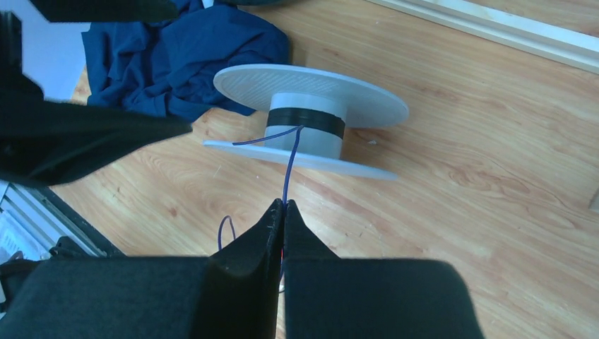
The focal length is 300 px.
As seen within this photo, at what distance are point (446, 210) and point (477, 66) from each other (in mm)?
176

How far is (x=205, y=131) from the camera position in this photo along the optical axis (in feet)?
1.601

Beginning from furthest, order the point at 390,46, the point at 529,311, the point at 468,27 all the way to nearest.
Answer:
the point at 390,46, the point at 468,27, the point at 529,311

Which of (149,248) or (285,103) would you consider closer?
(285,103)

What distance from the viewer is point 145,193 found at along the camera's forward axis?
0.519 meters

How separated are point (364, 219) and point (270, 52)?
0.247 m

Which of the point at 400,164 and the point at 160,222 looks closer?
the point at 400,164

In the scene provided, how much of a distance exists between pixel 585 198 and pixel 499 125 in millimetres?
111

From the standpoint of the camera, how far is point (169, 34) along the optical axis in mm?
477

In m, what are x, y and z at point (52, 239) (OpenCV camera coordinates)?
(-0.477, 0.140, 0.588)

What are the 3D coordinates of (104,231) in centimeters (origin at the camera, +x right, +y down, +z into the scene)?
(-34.6, 11.5, 54.4)

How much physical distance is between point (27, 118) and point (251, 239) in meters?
0.101

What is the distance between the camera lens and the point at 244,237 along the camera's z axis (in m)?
0.096

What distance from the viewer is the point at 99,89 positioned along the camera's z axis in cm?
55.4

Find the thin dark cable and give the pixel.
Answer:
(289,167)

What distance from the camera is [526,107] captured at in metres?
0.340

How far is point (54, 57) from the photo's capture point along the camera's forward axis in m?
0.601

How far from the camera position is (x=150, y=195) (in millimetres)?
515
